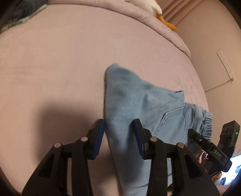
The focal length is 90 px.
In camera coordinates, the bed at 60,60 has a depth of 117 millimetres.
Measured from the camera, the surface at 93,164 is 88 millimetres away.
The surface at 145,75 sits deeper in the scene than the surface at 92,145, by 127 millimetres.
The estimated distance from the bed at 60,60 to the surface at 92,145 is 134 millimetres.
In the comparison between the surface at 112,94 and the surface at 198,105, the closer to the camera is the surface at 112,94.
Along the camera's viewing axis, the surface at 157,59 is 265 millimetres out.
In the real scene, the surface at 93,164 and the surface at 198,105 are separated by 480 millimetres, point to point.
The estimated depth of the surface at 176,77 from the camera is 291 millimetres.
